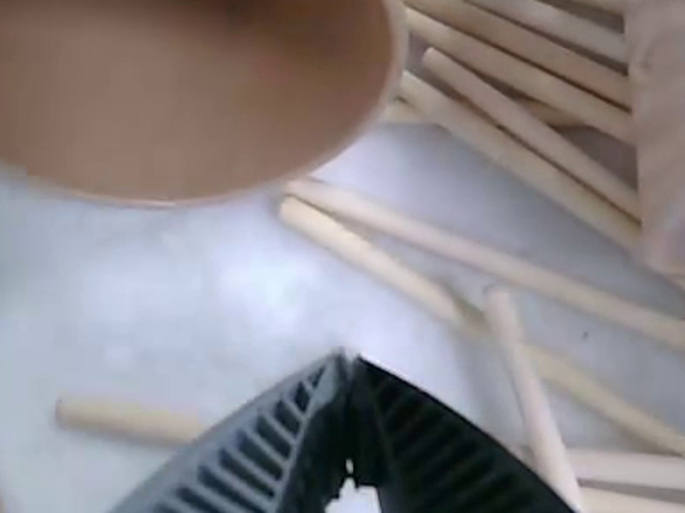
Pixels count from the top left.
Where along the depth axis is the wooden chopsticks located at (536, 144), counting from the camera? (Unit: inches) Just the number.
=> 5.9
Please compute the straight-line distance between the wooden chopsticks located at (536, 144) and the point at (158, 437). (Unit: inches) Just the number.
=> 3.4
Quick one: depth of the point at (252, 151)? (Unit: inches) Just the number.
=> 5.7
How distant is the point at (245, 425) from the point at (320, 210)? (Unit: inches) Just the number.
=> 2.0
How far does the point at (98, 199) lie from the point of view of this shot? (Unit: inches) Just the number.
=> 5.2
